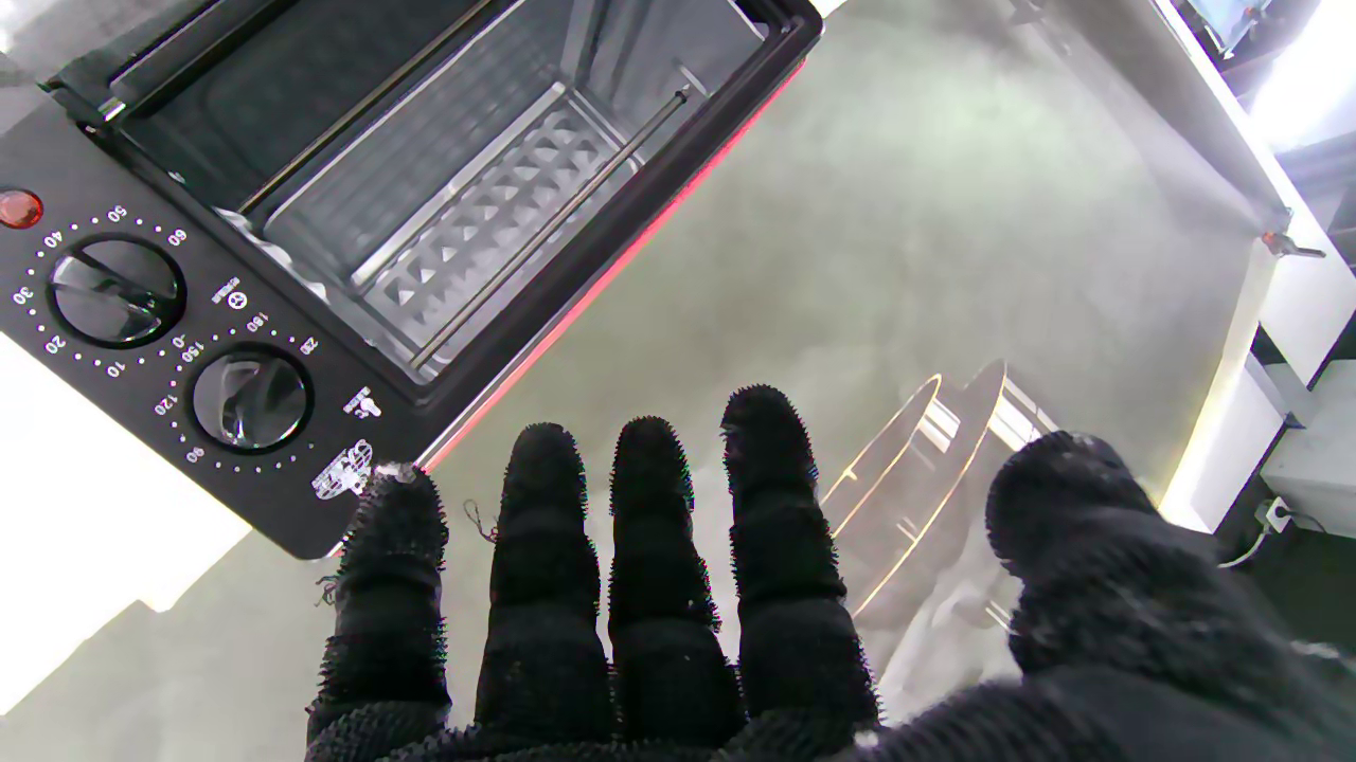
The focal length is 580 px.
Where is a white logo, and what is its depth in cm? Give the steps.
Location: (341, 468)
Opposite edges: (323, 499), (372, 450)
Size in the image = sqrt((372 - 323)**2 + (499 - 450)**2) = 69 px
True size ~ 2.4 cm
Distance = focal length * true size / size in the image = 580 * 2.4 / 69 = 20.2 cm
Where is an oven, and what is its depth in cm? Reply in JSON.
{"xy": [446, 201], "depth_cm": 40.2}
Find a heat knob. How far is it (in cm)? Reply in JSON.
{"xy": [252, 398], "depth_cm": 20.5}
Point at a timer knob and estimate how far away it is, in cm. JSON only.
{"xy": [116, 290], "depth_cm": 19.3}
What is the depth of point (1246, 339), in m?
1.03
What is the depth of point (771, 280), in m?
0.75
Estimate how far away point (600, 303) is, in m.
0.68
